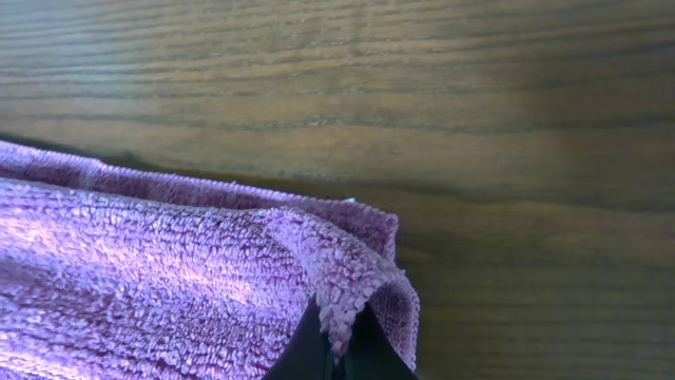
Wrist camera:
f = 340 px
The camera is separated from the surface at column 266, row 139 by 0.146 m.
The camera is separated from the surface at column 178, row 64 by 0.167 m.
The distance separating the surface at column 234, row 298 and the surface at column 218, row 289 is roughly 0.007 m.
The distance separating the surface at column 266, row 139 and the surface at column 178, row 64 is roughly 0.065 m.
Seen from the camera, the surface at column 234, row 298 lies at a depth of 0.126 m.
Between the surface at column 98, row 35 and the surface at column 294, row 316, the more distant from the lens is the surface at column 98, row 35.
